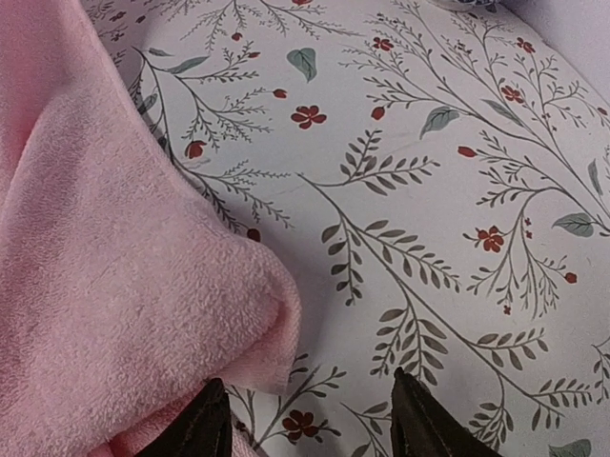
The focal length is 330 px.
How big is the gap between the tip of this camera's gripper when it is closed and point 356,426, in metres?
0.032

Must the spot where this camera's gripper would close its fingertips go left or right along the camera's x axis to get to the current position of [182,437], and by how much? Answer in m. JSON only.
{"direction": "left", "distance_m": 0.030}

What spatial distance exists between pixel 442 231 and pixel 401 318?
4.3 cm

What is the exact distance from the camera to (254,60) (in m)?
0.181

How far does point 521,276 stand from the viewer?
4.89 inches

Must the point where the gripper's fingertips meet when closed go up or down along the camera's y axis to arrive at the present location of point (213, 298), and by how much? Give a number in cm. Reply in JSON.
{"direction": "up", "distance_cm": 2.9}

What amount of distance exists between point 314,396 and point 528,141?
173 millimetres

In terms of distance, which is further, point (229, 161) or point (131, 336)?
point (229, 161)

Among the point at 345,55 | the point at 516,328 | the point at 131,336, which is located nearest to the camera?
the point at 131,336

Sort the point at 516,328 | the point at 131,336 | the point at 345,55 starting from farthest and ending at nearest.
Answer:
the point at 345,55 → the point at 516,328 → the point at 131,336

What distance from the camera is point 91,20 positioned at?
23.0 centimetres

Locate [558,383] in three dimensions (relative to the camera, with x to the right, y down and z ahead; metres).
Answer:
(0.114, 0.071, 0.104)

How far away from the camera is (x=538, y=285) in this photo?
12.2 cm

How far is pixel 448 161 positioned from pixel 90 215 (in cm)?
17.8

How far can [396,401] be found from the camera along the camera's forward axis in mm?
90

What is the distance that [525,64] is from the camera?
179 millimetres

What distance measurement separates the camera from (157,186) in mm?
142

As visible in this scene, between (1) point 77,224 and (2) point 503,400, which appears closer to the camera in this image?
(2) point 503,400

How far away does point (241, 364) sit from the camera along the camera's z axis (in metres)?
0.112

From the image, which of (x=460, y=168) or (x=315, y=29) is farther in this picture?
(x=315, y=29)

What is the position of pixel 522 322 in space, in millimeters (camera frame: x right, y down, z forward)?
(95, 42, 117)

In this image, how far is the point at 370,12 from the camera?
0.654 ft

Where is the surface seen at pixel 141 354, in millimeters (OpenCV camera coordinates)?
(-54, 42, 91)

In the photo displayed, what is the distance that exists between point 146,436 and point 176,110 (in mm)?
164

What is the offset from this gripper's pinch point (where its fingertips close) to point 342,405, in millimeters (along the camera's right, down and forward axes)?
(12, 15, 16)
